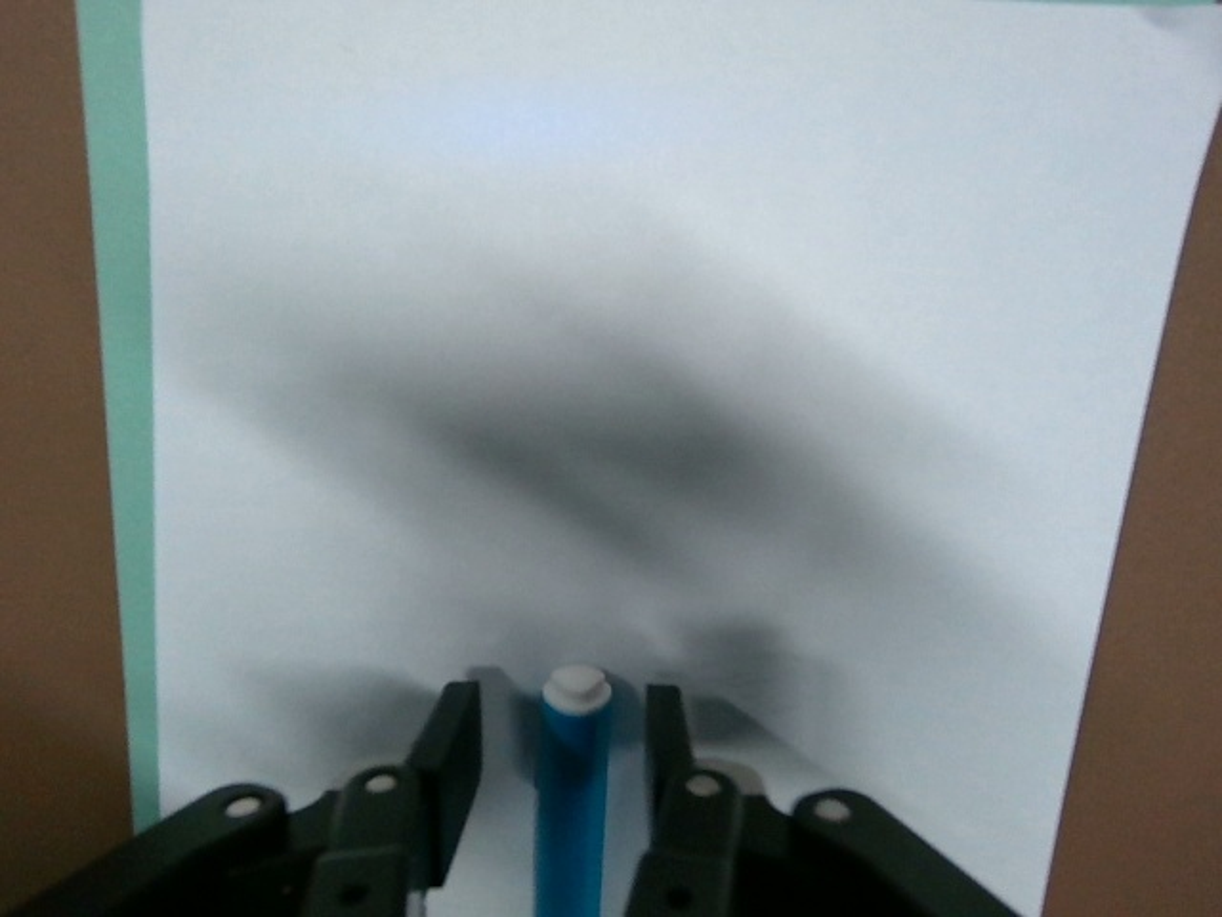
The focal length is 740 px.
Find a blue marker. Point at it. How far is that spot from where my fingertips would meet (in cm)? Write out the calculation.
Where the fingertips would meet: pixel (566, 730), depth ~ 16.4 cm
Blue marker: pixel (575, 736), depth ~ 15.7 cm
Ahead = object depth - fingertip depth = 15.7 - 16.4 = -0.7 cm
Right of the fingertips ~ 0.2 cm
Down from the fingertips ~ -0.1 cm
Total distance = sqrt(ahead**2 + right**2 + down**2) = sqrt((-0.7)**2 + 0.2**2 + (-0.1)**2) = 0.7 cm
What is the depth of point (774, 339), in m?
0.153
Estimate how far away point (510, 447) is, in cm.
16.0
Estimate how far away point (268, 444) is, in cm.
16.2
